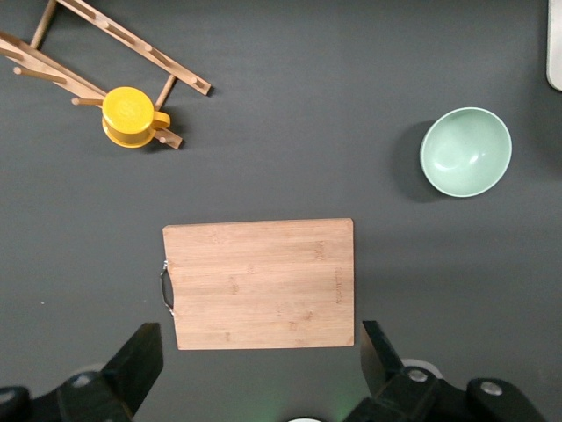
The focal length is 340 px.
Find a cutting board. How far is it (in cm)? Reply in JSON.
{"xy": [258, 285], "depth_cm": 60.8}
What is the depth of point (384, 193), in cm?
58.1
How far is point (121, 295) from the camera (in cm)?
63.4
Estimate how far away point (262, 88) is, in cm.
55.5
